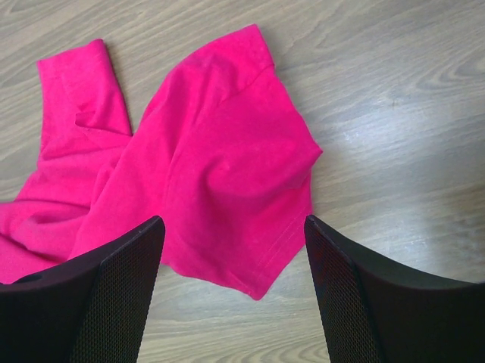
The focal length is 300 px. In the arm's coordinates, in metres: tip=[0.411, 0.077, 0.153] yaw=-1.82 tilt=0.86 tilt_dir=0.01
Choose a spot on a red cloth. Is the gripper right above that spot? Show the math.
Red cloth: pixel (220, 156)
Where the gripper would land: (277, 198)
Error right in the image ≈ -0.040 m
Error up in the image ≈ 0.037 m
Image right, in the arm's axes = (cos(yaw), sin(yaw)) = (cos(-1.82), sin(-1.82)) = (-0.247, -0.969)
Image up, in the arm's axes = (-sin(yaw), cos(yaw)) = (0.969, -0.247)
Move = error right × image right + error up × image up = -0.040 × (-0.247, -0.969) + 0.037 × (0.969, -0.247) = (0.046, 0.030) m
New position = tip + move = (0.411, 0.077) + (0.046, 0.030) = (0.457, 0.107) m
Length of the move = √(0.046² + 0.030²) = 0.055 m
Lined up (within 0.02 m)? 0.055 ≥ 0.02, so no
